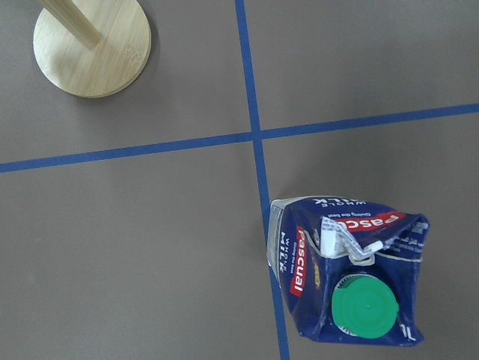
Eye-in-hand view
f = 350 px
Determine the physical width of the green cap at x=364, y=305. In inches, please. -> 1.3 inches
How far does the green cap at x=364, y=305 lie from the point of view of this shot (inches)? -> 7.1 inches
